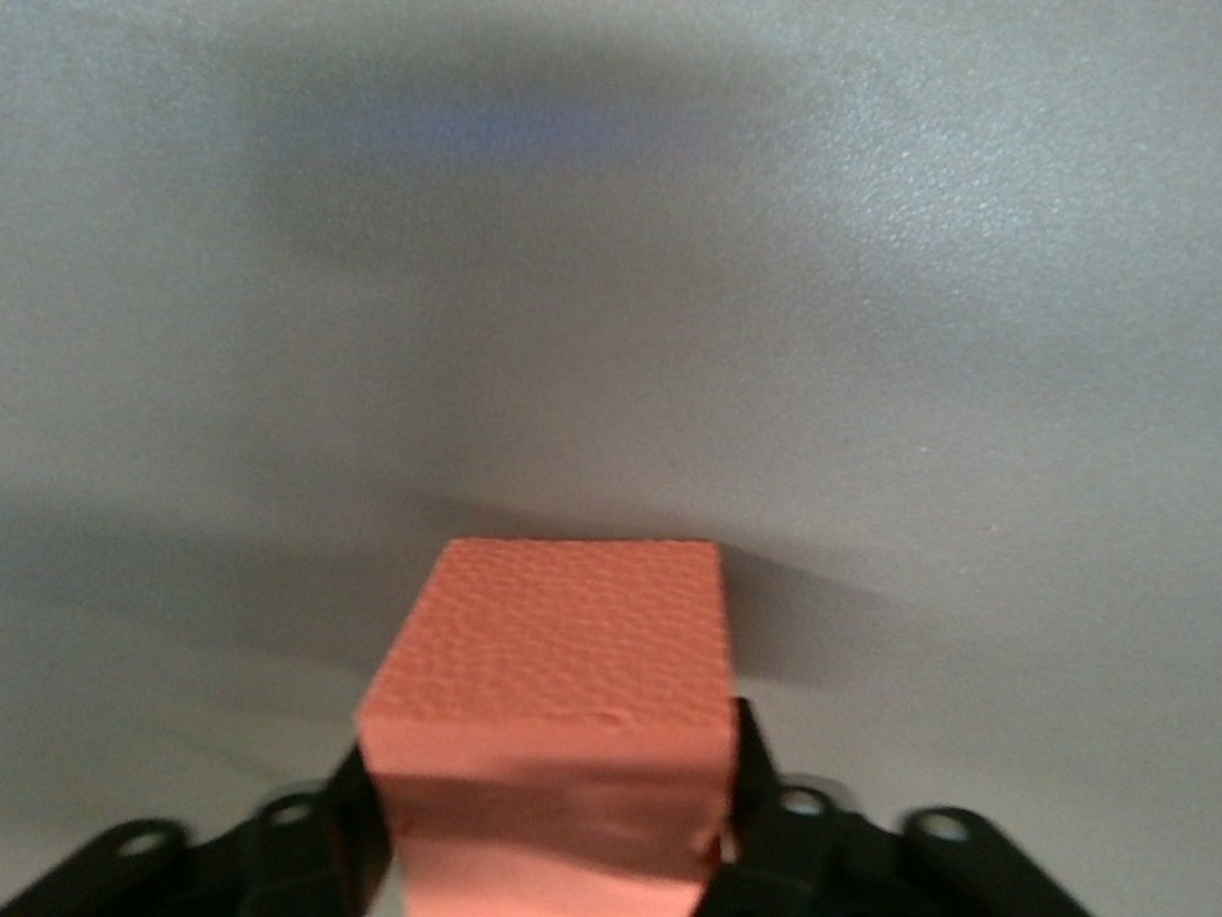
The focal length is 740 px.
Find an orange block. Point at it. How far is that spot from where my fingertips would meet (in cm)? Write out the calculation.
Where the fingertips would meet: pixel (567, 730), depth ~ 16.4 cm
Orange block: pixel (545, 717), depth ~ 11.4 cm
Forward = object depth - fingertip depth = 11.4 - 16.4 = -5.0 cm
Right of the fingertips ~ 0.0 cm
Down from the fingertips ~ -2.0 cm
Distance = sqrt(forward**2 + right**2 + down**2) = sqrt((-5.0)**2 + 0.0**2 + (-2.0)**2) = 5.4 cm
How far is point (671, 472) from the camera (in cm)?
15.3
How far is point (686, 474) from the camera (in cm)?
15.3
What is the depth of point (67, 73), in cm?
13.2
